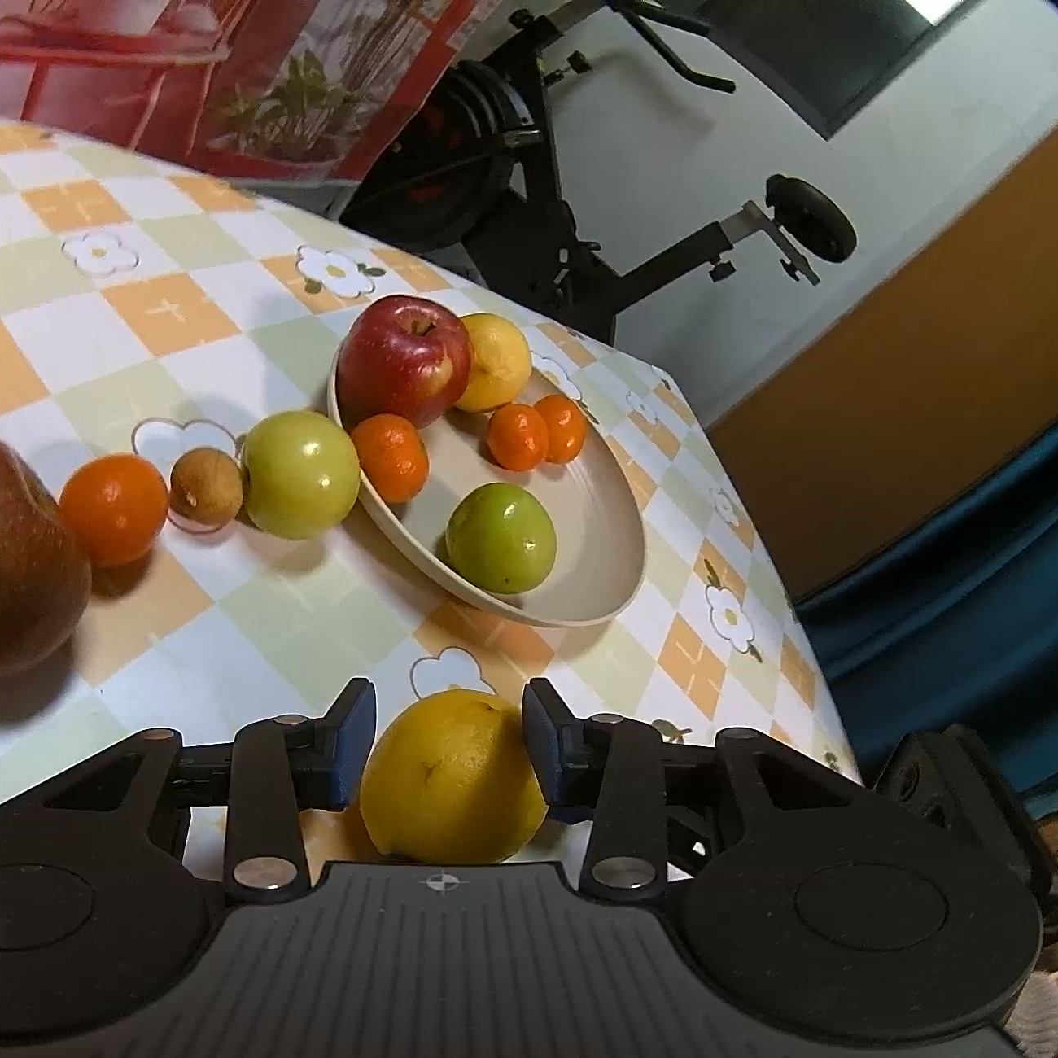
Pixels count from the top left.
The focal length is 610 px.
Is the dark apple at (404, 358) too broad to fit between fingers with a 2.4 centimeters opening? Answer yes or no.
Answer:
yes
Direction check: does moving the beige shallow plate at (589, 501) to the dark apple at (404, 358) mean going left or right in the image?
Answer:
left
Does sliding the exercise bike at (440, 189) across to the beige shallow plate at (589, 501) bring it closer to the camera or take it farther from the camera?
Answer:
closer
